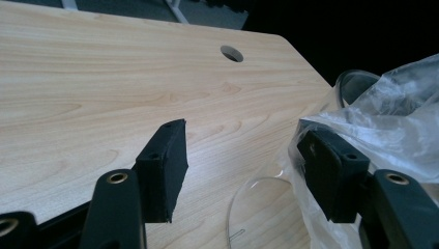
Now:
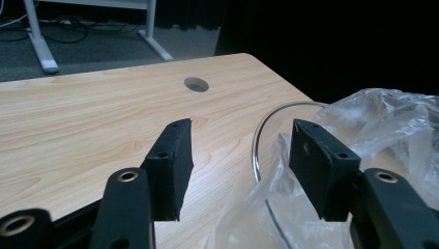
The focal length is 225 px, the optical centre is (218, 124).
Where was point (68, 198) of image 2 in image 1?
[106, 130]
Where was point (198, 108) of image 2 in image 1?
[232, 76]
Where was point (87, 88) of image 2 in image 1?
[128, 32]
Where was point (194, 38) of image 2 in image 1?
[218, 17]
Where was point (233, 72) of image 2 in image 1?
[267, 50]
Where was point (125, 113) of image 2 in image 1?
[163, 64]
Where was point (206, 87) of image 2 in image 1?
[241, 58]
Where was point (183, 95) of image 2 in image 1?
[219, 61]
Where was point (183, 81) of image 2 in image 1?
[220, 47]
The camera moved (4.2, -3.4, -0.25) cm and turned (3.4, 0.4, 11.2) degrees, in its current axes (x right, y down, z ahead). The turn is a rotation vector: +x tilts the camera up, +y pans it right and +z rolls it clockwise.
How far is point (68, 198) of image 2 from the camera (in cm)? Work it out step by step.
In image 1: (106, 130)
Lens distortion: small
Without the rotation = (106, 130) rotated by (-3.4, -0.4, -11.2) degrees = (108, 165)
Shift in x = 108 − 68 = 40 px
Pixels from centre = 108 − 218 = -110 px
Depth = (focal length × move right − pixels from centre × move ahead) ÷ shift = (225 × 4.2 − (-110) × (-0.25)) ÷ 40 = (945 − 27.5) ÷ 40 = 917.5 ÷ 40 = 22.9 cm
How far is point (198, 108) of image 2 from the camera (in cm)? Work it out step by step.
In image 1: (232, 76)
Lens distortion: small
Without the rotation = (232, 76) rotated by (-3.4, -0.4, -11.2) degrees = (222, 88)
Shift in x = 222 − 198 = 24 px
Pixels from centre = 222 − 218 = 4 px
Depth = (focal length × move right − pixels from centre × move ahead) ÷ shift = (225 × 4.2 − 4 × (-0.25)) ÷ 24 = (945 − (-1)) ÷ 24 = 946 ÷ 24 = 39.4 cm
